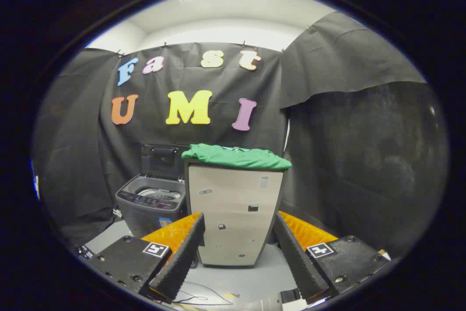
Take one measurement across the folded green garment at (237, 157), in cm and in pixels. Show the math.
True size ≈ 39.8 cm
Edge pixels: (183, 152), (290, 162)
Size in pixels = sqrt((290 - 183)^2 + (162 - 152)^2) = 107 px
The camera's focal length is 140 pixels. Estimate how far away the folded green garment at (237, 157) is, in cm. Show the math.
Distance from the camera = focal length * true size / size in pixels = 140 * 39.8 / 107 = 52.1 cm
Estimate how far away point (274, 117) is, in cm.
101.7
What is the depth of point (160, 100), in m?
0.870
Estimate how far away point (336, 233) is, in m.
0.503
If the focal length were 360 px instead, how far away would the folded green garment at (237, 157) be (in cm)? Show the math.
Distance from the camera = focal length * true size / size in pixels = 360 * 39.8 / 107 = 133.9 cm
